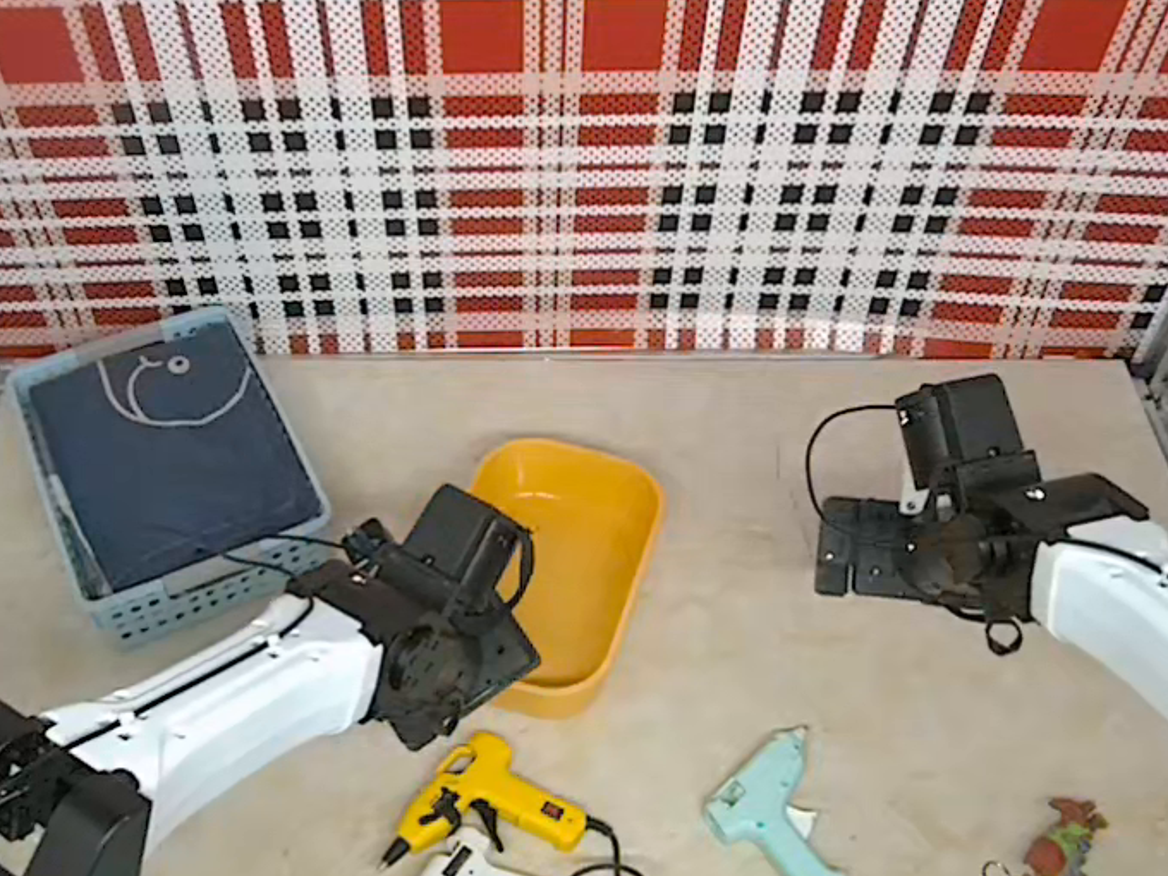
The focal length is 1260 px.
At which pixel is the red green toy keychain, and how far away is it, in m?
(1060, 854), 0.904 m
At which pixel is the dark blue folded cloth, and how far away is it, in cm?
(164, 456), 108.2 cm
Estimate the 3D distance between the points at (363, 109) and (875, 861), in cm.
73.0
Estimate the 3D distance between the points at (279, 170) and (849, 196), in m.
0.516
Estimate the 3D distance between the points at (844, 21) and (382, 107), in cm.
38.6
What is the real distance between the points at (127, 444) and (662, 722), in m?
0.514
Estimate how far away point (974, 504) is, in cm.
68.5
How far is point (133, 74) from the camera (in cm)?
103.5
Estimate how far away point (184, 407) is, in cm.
109.8
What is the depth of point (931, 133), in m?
1.095
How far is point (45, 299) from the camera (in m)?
1.230
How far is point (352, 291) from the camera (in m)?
1.242
